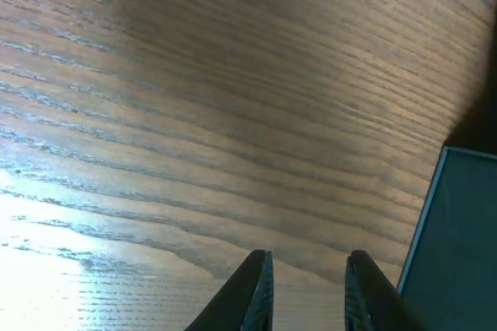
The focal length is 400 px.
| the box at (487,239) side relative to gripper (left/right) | right |
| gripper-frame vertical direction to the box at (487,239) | down |
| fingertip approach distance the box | 10.9 centimetres |
